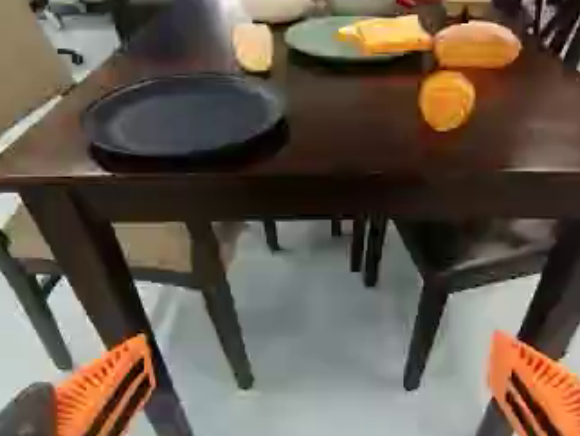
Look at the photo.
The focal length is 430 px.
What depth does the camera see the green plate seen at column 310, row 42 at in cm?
79.8
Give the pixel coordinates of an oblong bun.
column 480, row 45
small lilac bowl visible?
No.
